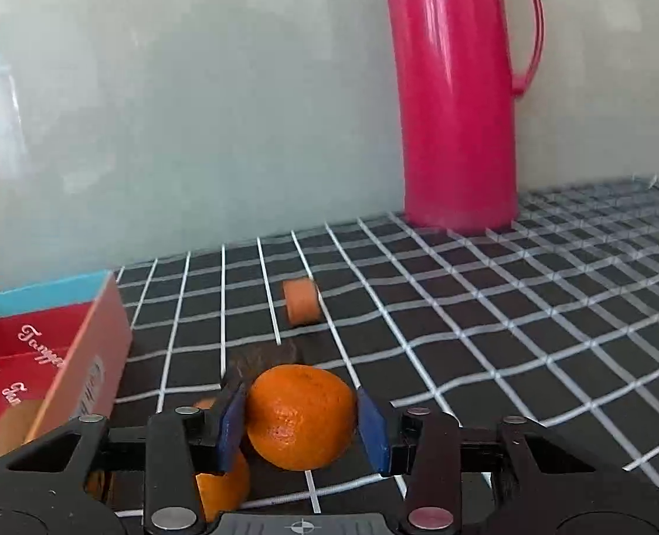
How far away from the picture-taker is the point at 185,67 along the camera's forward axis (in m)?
0.437

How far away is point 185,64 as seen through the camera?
0.436m

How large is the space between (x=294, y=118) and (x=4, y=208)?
380 mm

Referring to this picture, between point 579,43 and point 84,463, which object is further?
point 579,43

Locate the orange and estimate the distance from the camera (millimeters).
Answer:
(299, 418), 123 millimeters

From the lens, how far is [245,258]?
0.444 m

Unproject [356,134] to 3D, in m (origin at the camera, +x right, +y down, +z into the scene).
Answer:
(0.034, -0.159, 0.508)

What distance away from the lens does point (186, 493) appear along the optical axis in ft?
0.212

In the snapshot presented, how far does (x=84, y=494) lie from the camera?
58 mm

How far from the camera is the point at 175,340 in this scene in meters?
0.310

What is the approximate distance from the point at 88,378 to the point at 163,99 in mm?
349

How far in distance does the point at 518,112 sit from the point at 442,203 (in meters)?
0.225

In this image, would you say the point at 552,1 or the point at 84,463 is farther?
the point at 552,1

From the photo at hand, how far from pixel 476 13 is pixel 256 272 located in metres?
0.343

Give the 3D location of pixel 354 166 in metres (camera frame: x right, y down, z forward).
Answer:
(0.031, -0.123, 0.521)

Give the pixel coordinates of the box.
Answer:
[91,344]

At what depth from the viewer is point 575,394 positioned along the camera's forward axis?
0.212 meters

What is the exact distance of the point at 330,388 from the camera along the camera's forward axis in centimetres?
13.3

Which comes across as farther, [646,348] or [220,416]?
[646,348]
